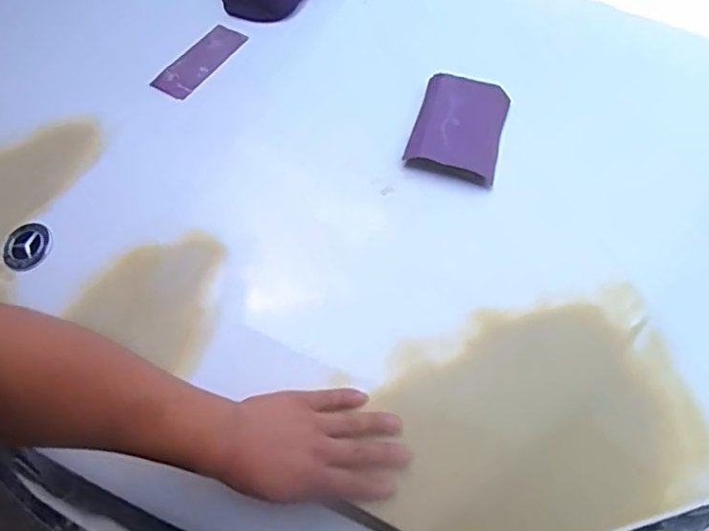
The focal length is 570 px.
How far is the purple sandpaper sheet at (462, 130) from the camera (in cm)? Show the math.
Endpoints: (471, 78), (445, 175)
Real size ≈ 11.7 cm
Apparent size = √((471 - 445)² + (175 - 78)²) = 100 px
Depth = focal length × real size / apparent size = 570 × 11.7 / 100 = 66.7 cm
